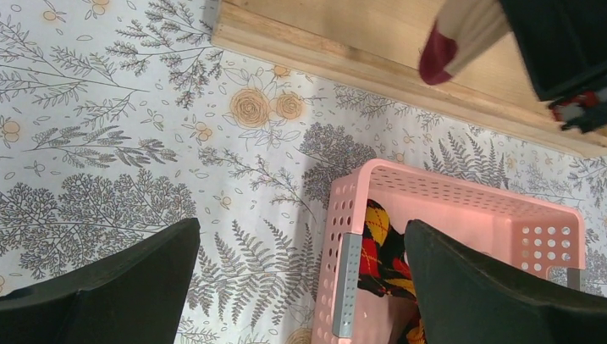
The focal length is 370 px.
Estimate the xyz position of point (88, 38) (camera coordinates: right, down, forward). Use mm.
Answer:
(-183, -113, 311)

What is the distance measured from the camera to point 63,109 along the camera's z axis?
29.6 centimetres

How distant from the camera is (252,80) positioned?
1.186 feet

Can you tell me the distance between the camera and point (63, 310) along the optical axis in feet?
0.216

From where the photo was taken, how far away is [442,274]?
0.356ft

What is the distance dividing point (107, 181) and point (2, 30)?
0.463 feet

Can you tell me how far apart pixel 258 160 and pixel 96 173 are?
0.138m

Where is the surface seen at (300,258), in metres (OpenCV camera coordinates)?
(-0.003, 0.085, 0.355)

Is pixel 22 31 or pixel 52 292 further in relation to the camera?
pixel 22 31

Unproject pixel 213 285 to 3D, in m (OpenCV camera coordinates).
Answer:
(-0.080, 0.101, 0.321)

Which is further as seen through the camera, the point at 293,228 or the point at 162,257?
the point at 293,228

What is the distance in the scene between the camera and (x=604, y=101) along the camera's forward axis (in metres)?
0.163

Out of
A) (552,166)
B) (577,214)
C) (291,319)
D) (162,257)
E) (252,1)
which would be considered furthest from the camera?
(552,166)

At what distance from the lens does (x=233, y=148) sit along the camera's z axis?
0.345 meters

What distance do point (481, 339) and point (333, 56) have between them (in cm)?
29.8

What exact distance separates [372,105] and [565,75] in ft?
0.786

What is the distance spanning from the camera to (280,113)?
0.368m

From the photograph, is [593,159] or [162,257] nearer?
[162,257]

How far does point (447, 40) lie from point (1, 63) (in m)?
0.331

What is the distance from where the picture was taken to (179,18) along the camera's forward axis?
0.343 meters

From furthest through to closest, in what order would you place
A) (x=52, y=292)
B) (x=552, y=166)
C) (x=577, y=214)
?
1. (x=552, y=166)
2. (x=577, y=214)
3. (x=52, y=292)

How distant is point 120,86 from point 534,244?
1.586ft

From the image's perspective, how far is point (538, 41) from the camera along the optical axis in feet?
0.627
